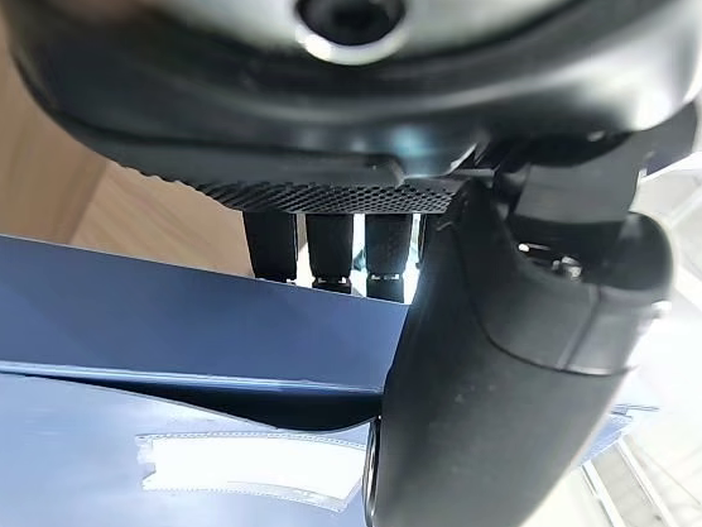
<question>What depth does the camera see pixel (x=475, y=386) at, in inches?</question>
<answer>2.4 inches.</answer>
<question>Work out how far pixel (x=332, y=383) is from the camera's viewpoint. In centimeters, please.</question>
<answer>9.3 centimeters.</answer>
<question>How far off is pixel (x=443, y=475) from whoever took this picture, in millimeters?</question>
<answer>74 millimeters.</answer>
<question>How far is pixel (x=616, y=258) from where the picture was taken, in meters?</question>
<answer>0.054 meters.</answer>
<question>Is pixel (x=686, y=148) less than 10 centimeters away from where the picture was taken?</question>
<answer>Yes.</answer>
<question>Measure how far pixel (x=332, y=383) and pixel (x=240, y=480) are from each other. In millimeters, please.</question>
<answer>64 millimeters.</answer>
